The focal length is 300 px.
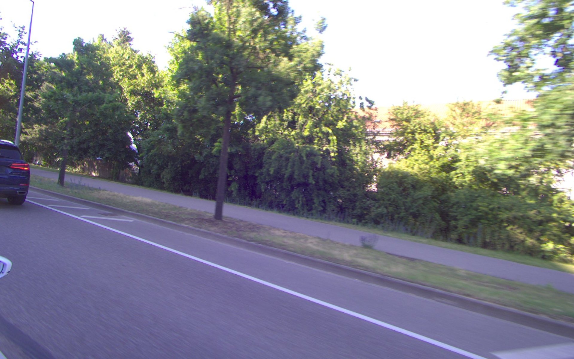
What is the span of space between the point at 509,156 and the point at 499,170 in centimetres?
42

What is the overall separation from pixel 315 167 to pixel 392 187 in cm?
462

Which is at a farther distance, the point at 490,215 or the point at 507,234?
the point at 490,215

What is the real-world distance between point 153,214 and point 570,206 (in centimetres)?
1643

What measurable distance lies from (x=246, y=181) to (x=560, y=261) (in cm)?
1597

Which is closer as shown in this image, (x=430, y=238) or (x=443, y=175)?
(x=430, y=238)

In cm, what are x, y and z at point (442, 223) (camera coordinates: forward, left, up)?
(1354, -706, -161)

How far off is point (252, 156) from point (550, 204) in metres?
14.9

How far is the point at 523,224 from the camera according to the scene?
11.6 meters

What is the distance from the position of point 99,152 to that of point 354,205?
61.4 feet

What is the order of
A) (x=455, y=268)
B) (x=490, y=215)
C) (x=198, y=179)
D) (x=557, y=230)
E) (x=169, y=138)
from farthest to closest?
1. (x=198, y=179)
2. (x=169, y=138)
3. (x=490, y=215)
4. (x=557, y=230)
5. (x=455, y=268)

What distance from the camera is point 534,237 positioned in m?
11.4

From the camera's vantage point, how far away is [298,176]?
1463cm

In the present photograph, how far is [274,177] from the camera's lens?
1603 centimetres

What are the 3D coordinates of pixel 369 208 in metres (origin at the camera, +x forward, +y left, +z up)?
(15.37, -4.23, -1.03)

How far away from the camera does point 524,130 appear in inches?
228

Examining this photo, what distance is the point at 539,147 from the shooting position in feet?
21.3

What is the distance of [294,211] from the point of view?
16482 millimetres

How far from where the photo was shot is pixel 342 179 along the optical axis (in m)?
16.4

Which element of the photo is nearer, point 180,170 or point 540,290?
point 540,290

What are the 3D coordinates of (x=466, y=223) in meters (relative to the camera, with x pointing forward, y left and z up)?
(12.53, -7.56, -1.46)

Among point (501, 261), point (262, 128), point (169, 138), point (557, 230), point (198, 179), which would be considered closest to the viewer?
point (501, 261)

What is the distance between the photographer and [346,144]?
17374mm
